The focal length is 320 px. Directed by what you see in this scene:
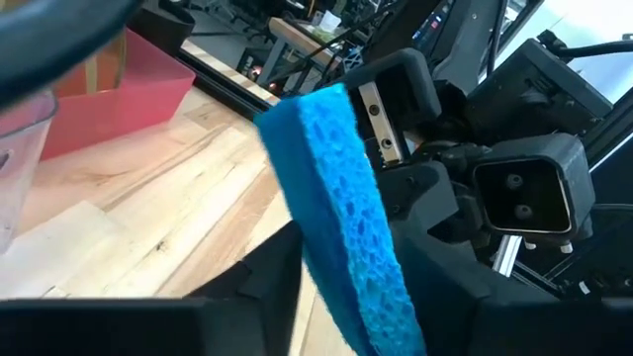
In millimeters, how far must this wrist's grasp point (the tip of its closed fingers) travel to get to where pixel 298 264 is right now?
25

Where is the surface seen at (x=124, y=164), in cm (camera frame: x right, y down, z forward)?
(-19.5, -1.6, 31.9)

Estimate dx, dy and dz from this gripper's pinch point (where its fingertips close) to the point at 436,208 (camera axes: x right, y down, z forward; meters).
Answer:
(0.051, -0.005, 0.056)

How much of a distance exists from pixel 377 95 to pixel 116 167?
0.878 feet

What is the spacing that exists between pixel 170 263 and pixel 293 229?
0.680ft

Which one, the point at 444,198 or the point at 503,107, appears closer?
the point at 444,198

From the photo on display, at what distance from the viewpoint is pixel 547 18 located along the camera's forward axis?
348.7cm

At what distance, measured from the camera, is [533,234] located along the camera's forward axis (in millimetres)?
178

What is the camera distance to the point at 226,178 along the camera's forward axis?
0.39 meters

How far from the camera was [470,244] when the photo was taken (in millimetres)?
194

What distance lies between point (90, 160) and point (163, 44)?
0.23 metres

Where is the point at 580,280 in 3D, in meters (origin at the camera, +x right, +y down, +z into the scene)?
(0.500, 0.190, 0.606)

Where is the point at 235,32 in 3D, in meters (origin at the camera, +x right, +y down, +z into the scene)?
(-0.980, -1.764, 3.773)

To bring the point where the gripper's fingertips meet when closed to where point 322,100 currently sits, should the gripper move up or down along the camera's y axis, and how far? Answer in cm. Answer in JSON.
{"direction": "up", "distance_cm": 3.9}

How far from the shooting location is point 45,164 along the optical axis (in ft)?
0.89

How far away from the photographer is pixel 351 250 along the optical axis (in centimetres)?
7.7

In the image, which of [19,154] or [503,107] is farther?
[503,107]

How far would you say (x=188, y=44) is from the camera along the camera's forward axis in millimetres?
666

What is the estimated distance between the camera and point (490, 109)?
226 millimetres

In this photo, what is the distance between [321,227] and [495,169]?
14.0cm

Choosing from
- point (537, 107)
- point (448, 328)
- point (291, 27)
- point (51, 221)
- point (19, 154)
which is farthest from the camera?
point (291, 27)

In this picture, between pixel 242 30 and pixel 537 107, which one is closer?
pixel 537 107

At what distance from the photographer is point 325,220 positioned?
81 mm

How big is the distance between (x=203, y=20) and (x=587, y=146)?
400.4 cm

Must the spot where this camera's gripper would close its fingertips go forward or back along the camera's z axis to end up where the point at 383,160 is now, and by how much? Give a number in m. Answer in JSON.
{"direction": "forward", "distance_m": 0.080}

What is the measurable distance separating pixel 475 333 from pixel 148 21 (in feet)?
1.64

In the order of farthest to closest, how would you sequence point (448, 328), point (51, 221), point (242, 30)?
point (242, 30) > point (51, 221) > point (448, 328)
